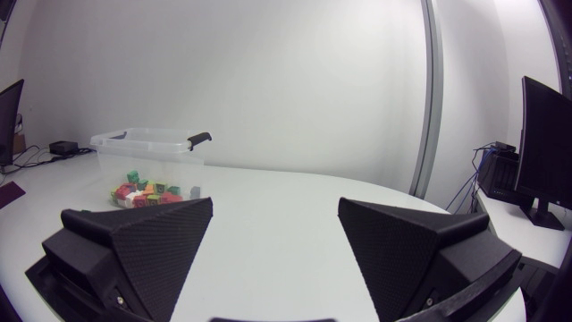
depth to the spot at (x=227, y=278): 10 inches
depth to the spot at (x=337, y=224): 17 inches
depth to the spot at (x=432, y=163): 22 inches
depth to the spot at (x=378, y=200): 22 inches
depth to the spot at (x=347, y=52): 28 inches
